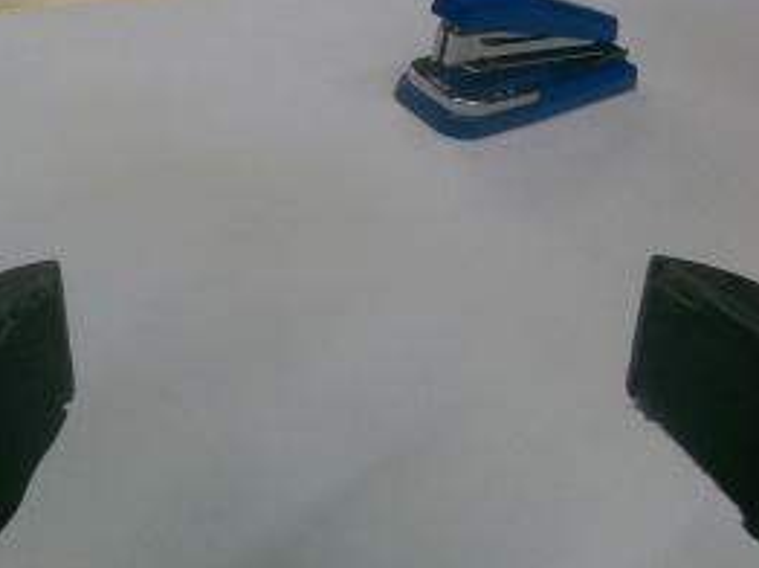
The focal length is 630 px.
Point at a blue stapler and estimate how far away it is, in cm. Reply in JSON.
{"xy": [528, 59], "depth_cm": 30.5}
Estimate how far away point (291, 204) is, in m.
0.251
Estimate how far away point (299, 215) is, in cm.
24.6
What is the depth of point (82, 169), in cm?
26.3
